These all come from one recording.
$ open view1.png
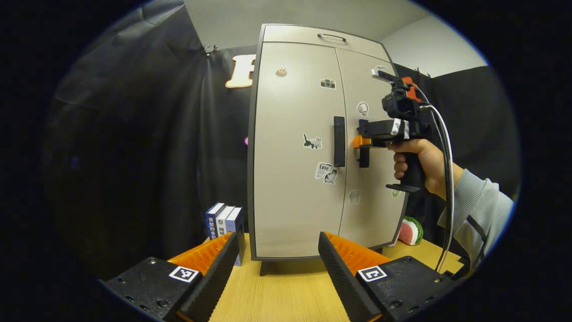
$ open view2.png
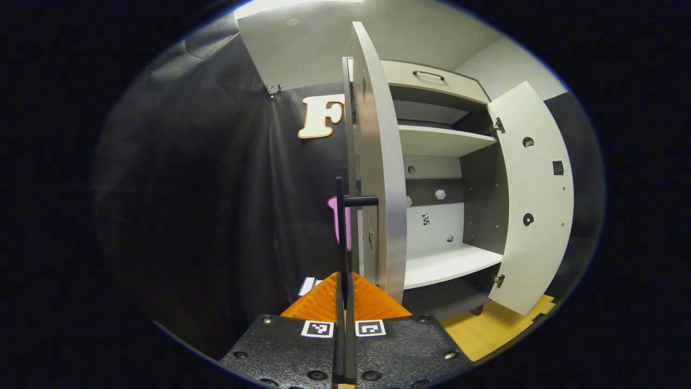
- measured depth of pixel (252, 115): 60 cm.
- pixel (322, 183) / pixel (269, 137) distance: 40 cm.
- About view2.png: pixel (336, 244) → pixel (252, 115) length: 77 cm.
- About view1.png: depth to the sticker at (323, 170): 43 cm.
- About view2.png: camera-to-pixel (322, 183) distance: 78 cm.
